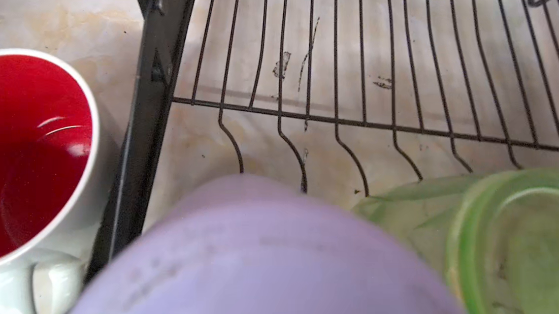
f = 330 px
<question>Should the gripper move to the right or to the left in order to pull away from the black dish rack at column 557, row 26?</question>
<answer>left</answer>
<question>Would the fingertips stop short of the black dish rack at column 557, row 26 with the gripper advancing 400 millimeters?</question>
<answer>nope</answer>
